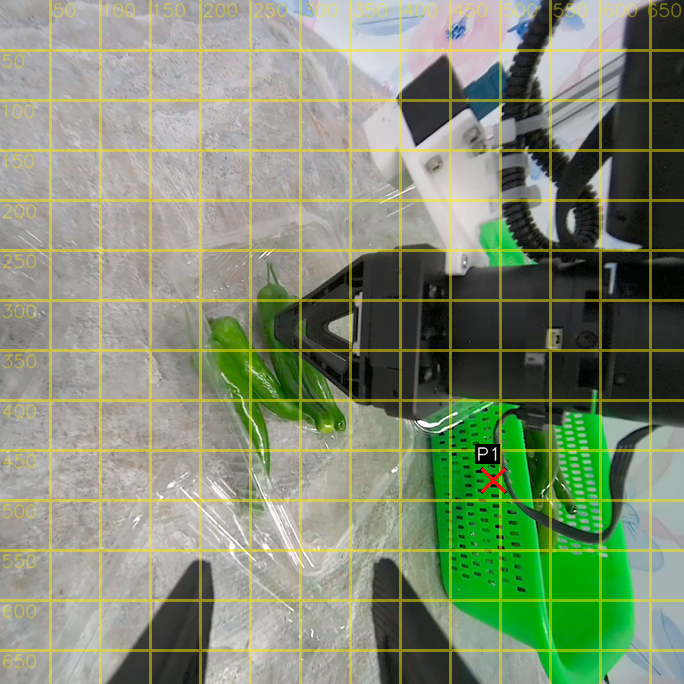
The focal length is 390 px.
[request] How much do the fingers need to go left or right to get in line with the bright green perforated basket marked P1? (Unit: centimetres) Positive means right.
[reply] +16.4
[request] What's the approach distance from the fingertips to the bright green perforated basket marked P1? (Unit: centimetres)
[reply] 17.7
